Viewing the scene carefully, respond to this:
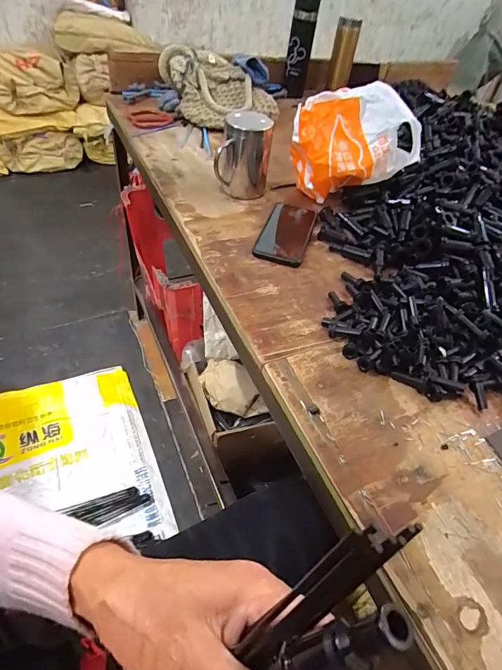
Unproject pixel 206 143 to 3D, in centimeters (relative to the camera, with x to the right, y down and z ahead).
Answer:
(-9.1, -39.1, 81.2)

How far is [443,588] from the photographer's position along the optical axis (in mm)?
314

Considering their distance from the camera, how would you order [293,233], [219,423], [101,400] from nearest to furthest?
1. [293,233]
2. [219,423]
3. [101,400]

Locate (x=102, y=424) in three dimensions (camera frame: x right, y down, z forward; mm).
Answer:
(-433, 261, 1158)

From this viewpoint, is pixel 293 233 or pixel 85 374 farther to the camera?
pixel 85 374

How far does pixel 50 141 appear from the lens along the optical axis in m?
1.909

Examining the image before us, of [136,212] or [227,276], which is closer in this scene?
[227,276]

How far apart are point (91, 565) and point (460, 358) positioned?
0.433m

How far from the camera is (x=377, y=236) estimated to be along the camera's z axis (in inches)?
24.23

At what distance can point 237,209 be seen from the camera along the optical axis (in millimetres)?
668

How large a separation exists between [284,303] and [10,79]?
187.7 cm

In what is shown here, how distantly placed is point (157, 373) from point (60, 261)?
2.349 feet

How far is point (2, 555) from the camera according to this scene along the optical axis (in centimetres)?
24.0

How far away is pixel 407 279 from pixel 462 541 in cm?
33.7

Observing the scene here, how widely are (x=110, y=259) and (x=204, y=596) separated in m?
1.517

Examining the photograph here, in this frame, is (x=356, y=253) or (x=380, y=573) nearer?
(x=380, y=573)

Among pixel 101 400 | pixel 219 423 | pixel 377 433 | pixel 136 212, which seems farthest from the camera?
pixel 101 400

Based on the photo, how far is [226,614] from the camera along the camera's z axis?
0.626 ft

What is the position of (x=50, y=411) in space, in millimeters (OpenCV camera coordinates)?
(-584, 222, 1158)

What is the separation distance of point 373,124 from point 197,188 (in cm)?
30.9

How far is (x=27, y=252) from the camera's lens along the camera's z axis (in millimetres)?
1653

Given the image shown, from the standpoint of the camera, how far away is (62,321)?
1.408 m

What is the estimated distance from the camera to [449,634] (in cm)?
29.3
